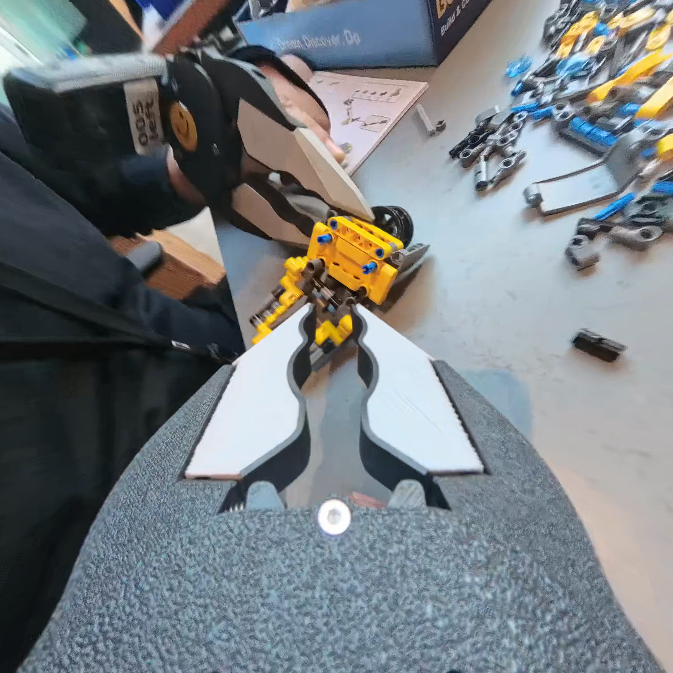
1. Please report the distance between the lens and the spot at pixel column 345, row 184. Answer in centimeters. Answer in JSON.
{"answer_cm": 16.3}
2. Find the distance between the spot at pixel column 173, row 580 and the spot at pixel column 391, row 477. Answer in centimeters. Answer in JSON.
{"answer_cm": 4.8}
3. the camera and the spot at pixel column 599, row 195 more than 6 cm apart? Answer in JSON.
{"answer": true}
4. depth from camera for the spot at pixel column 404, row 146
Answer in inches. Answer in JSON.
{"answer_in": 9.0}
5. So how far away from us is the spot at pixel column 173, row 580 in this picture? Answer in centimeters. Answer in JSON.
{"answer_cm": 4.4}
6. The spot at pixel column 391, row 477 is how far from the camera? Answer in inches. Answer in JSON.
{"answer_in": 2.8}
